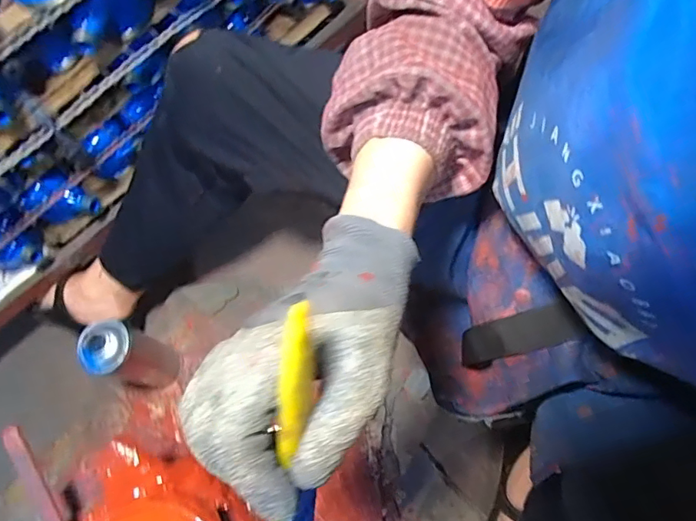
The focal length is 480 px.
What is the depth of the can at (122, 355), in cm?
64.5
